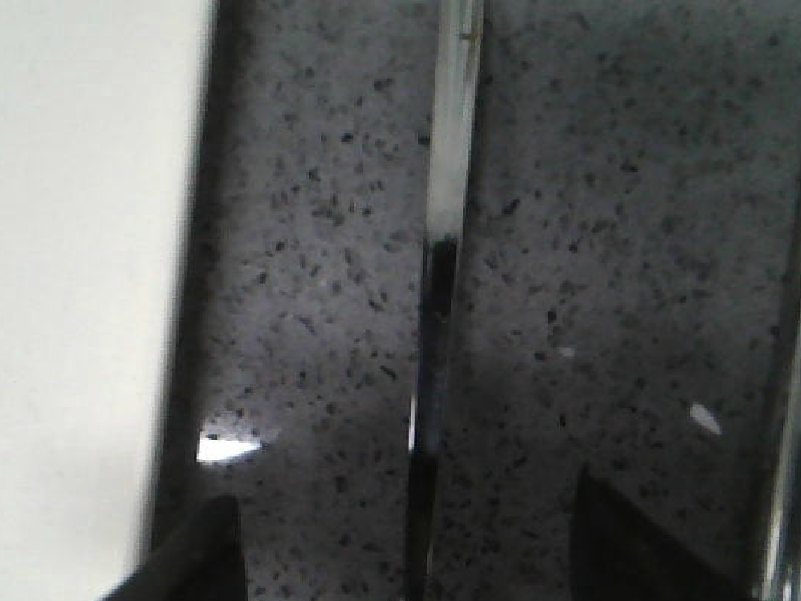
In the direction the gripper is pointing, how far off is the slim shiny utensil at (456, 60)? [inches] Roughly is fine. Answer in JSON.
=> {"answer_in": 2}
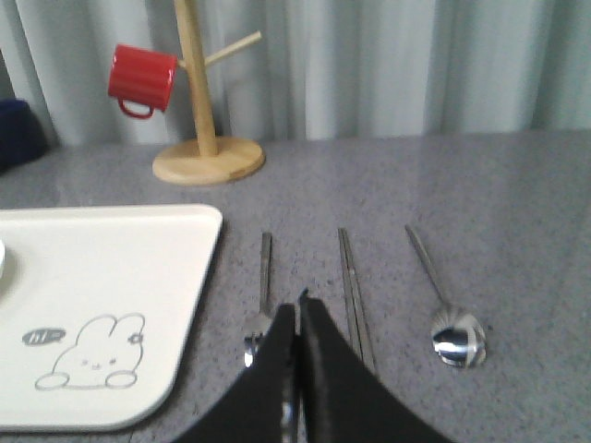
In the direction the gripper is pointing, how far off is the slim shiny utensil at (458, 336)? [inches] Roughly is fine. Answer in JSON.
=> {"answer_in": 7}
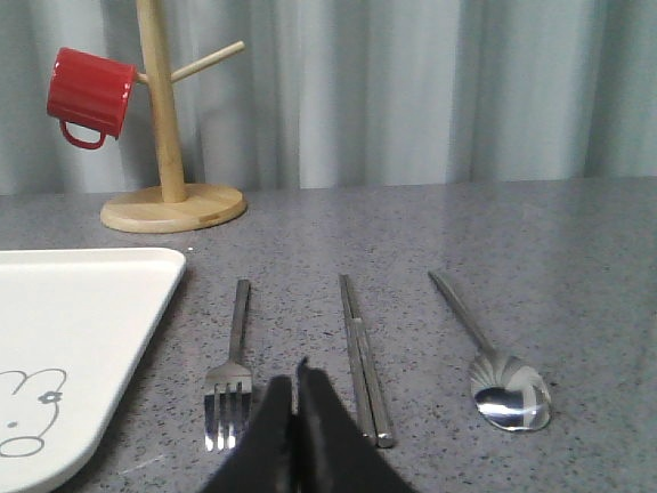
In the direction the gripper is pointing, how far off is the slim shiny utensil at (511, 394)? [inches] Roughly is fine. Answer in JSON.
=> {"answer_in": 5}
